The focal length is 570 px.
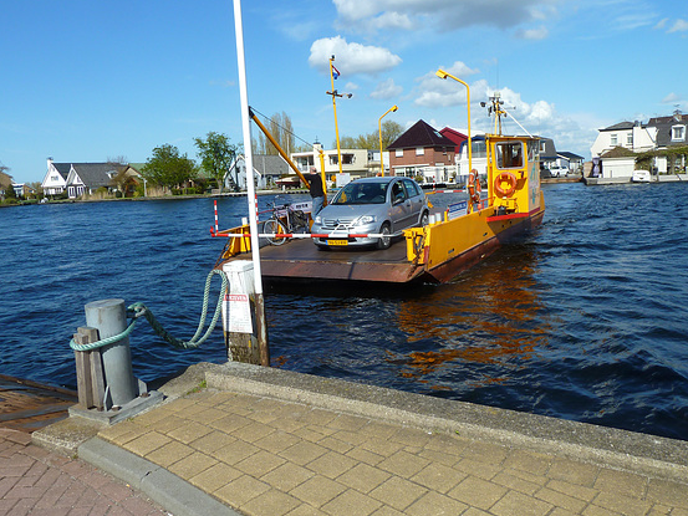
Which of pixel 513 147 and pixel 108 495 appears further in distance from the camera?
pixel 513 147

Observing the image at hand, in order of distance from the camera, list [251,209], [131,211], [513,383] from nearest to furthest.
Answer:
[251,209], [513,383], [131,211]

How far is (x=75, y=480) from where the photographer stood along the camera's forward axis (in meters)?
3.94

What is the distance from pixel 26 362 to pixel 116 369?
5.80 metres

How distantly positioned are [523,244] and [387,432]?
52.1 ft

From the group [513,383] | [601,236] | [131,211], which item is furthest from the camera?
[131,211]

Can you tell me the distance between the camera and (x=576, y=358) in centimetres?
830

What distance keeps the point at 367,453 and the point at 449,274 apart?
30.9 ft

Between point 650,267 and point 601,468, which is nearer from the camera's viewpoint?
point 601,468

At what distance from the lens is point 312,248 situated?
45.9ft

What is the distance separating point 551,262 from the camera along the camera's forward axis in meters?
16.0

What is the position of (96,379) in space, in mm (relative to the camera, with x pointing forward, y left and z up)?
(4758, 2074, -1022)

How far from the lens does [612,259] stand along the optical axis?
652 inches

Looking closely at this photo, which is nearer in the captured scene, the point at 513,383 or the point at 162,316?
the point at 513,383

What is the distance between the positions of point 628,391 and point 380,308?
5129 millimetres

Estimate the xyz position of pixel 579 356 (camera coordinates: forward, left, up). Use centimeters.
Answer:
(840, -347, -145)

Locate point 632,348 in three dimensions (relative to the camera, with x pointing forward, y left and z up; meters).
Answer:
(8.65, -4.39, -1.38)

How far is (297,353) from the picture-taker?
8.99 meters

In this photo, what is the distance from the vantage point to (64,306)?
13.9 metres

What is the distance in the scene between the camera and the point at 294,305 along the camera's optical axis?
1204 centimetres

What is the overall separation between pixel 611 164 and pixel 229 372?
64886 mm

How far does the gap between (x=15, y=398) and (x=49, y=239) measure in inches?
1108

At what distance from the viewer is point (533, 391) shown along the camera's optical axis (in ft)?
23.6
